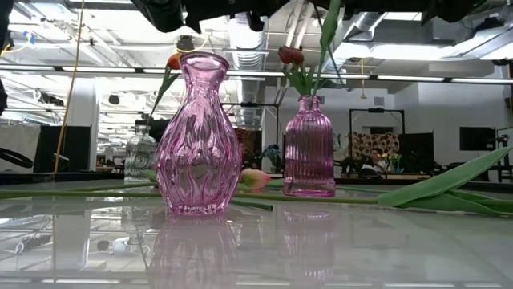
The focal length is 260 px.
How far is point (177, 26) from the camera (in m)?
0.462
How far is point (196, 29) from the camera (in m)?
0.453
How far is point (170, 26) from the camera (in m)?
0.447
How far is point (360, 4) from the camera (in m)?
0.430
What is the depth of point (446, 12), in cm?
42.0
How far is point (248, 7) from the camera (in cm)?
45.9
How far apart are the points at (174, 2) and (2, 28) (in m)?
0.266
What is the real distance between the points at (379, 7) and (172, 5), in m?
0.338
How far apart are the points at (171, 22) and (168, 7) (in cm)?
2.9
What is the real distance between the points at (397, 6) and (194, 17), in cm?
33.2
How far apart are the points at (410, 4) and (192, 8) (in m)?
0.350
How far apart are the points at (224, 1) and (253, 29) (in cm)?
11.9
